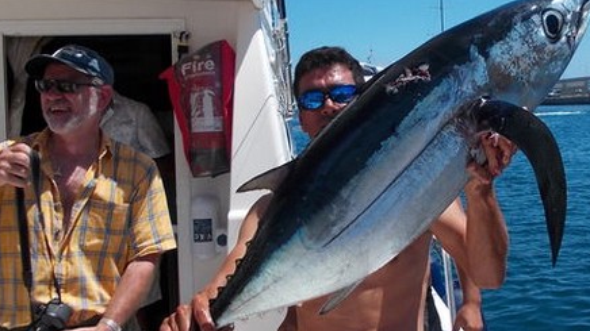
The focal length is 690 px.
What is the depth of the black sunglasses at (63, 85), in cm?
199.0
